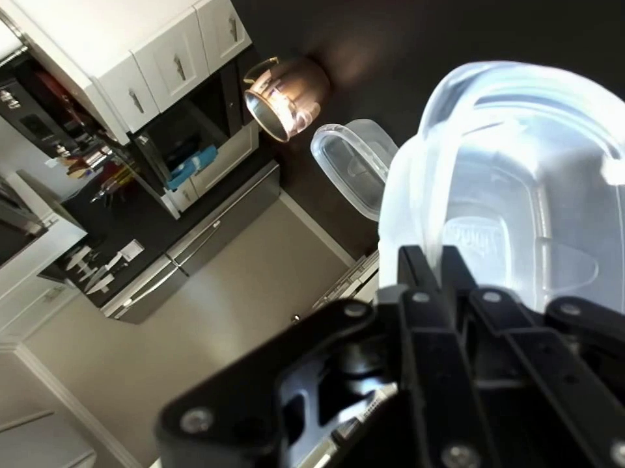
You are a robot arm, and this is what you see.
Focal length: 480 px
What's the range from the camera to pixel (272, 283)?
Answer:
The camera is 506.4cm from pixel (272, 283).
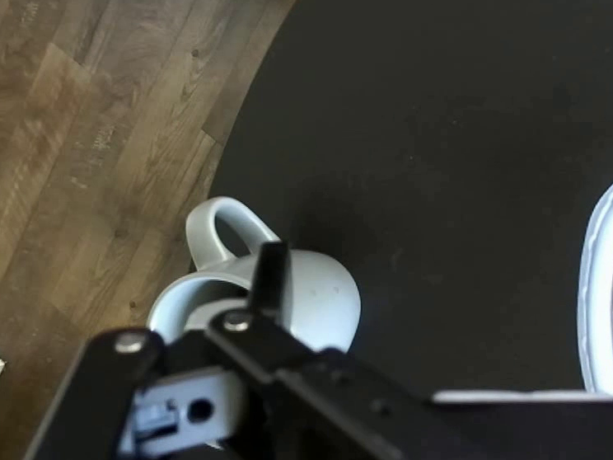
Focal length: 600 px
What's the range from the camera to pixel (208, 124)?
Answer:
The camera is 130.1cm from pixel (208, 124).
